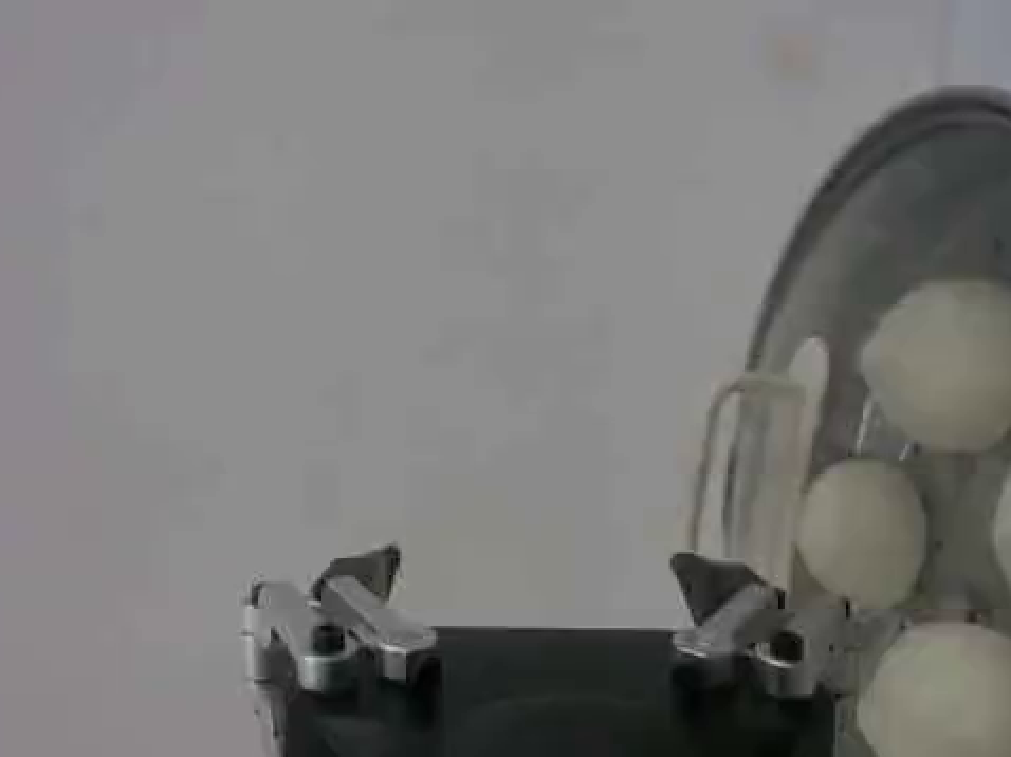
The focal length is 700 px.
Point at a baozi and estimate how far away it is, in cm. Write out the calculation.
Position in the image: (952, 360)
Edge pixels: (948, 280), (948, 451)
Apparent size = 451 - 280 = 171 px
Physical size ≈ 7.0 cm
Depth = focal length × physical size / apparent size = 700 × 7.0 / 171 = 28.7 cm
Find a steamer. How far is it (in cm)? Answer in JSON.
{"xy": [933, 146], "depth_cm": 27.0}
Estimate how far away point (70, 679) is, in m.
0.580
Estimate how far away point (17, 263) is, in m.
0.588
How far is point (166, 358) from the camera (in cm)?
59.6
